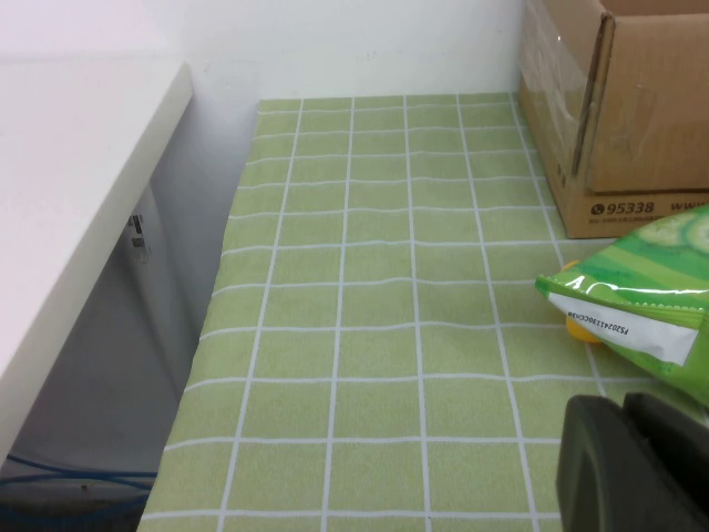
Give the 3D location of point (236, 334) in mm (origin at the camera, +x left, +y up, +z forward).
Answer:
(70, -36, 408)

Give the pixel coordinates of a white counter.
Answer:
(67, 166)

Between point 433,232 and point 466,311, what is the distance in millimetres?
83

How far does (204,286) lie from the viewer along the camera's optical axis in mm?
811

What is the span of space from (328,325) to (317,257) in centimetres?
6.6

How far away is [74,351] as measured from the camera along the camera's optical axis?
813 millimetres

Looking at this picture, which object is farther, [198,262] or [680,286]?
[198,262]

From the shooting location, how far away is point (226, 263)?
462 mm

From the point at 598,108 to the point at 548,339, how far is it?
13.9cm

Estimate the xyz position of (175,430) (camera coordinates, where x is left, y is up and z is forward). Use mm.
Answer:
(93, -83, 356)

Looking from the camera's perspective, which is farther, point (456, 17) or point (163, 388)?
point (163, 388)

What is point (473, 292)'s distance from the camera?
425 mm

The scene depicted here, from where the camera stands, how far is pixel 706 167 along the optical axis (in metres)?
0.42

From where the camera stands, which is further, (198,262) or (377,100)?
(198,262)

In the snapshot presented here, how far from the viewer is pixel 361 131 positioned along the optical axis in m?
0.59

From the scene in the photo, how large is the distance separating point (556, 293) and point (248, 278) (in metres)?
0.20

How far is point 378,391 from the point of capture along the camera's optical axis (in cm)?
36.9

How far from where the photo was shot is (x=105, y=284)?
0.73 metres
